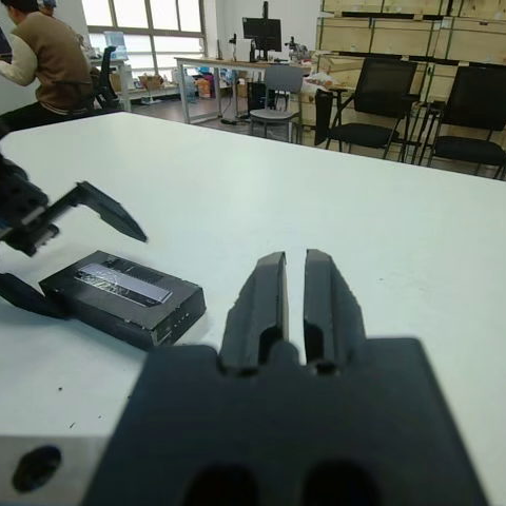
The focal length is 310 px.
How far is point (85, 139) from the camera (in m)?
0.687
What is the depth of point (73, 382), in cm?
19.4
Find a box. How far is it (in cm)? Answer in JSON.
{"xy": [139, 305], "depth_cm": 22.3}
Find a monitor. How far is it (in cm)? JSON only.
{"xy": [264, 31], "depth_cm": 330.4}
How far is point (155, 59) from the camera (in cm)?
407.8
